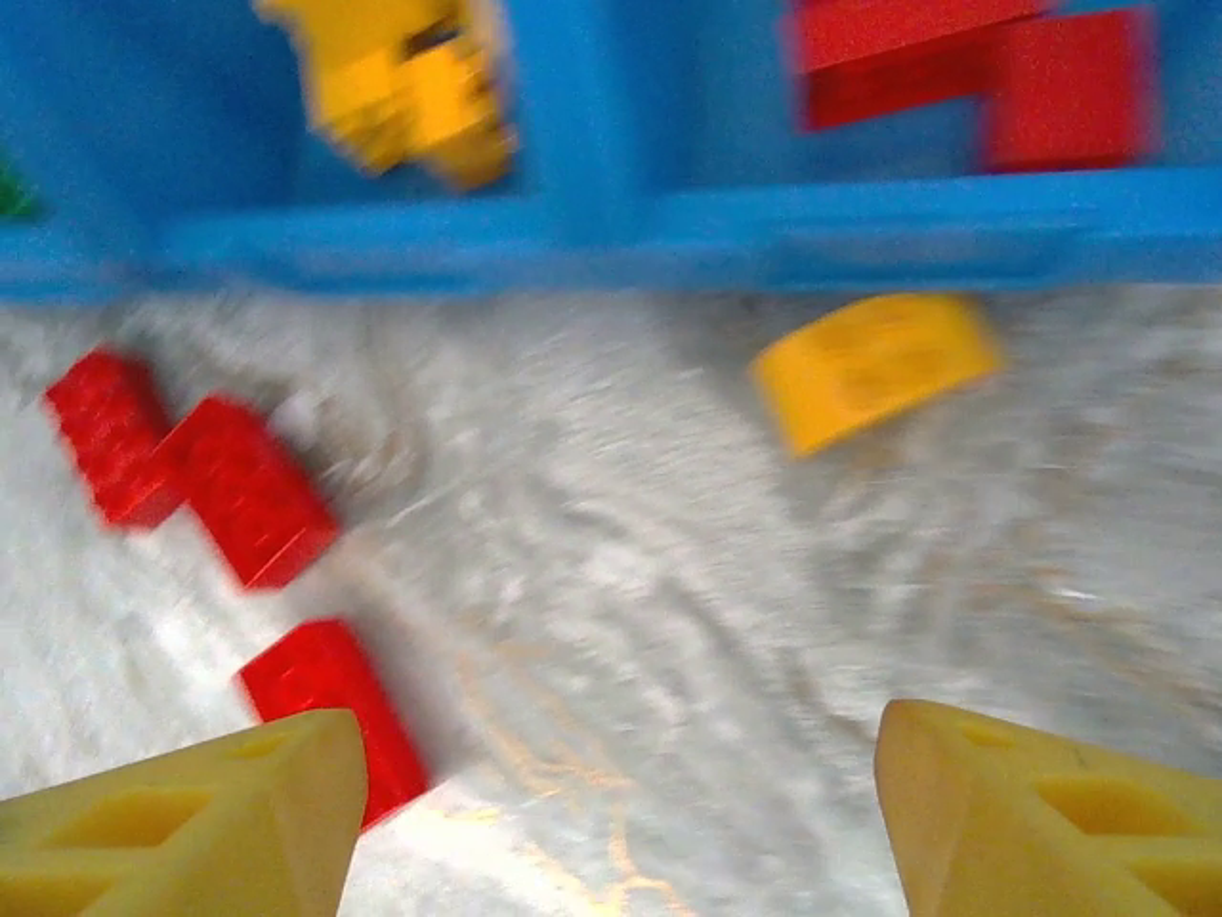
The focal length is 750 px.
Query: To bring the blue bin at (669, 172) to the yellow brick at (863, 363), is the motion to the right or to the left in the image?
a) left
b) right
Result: b
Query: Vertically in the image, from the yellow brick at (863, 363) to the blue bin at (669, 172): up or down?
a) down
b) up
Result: b
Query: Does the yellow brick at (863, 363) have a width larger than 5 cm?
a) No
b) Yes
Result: a
